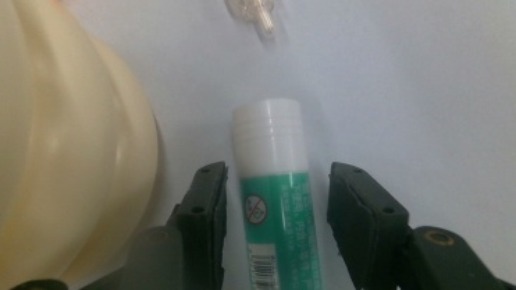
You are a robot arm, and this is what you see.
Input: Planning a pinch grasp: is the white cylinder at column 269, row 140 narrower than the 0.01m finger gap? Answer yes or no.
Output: No.
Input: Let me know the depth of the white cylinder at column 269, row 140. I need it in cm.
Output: 10cm.
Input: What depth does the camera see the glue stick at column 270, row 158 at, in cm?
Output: 10cm.
